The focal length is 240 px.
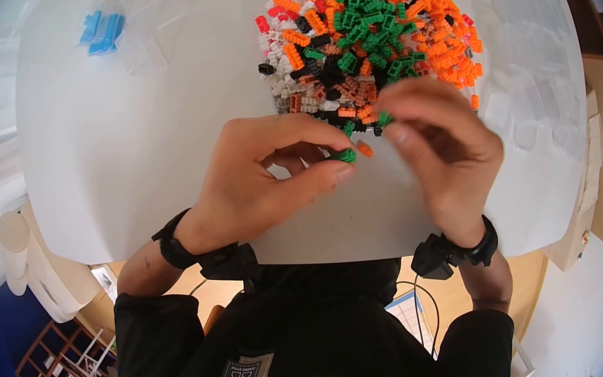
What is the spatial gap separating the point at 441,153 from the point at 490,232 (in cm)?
9.2

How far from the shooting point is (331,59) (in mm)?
160

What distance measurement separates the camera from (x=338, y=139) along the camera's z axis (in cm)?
14.9

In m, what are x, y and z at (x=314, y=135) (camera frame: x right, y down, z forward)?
(0.008, -0.033, 0.143)

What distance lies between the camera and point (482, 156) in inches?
4.70

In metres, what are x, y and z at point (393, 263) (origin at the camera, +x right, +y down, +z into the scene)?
(0.167, 0.135, 0.392)

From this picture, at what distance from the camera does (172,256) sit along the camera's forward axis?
0.583 ft

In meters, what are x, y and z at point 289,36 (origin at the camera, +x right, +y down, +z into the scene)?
(-0.009, -0.113, 0.151)

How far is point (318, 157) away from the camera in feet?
0.58

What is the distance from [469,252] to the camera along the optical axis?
0.580 ft

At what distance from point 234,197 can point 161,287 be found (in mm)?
203

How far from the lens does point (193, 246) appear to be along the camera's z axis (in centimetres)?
16.8

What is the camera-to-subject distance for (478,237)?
6.26 inches

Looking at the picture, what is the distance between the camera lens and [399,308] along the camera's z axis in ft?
3.85
